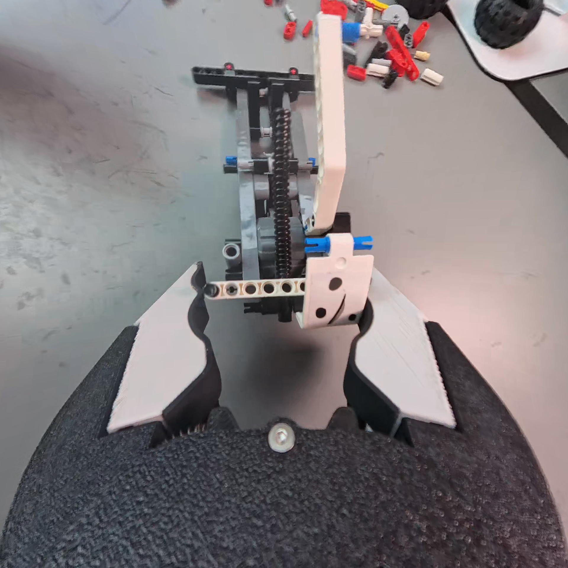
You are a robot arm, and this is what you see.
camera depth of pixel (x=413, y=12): 22.3 centimeters
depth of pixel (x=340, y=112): 8.2 centimeters
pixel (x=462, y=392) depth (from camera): 6.5 centimeters
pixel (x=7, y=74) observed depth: 16.9 centimeters
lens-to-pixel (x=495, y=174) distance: 20.8 centimeters
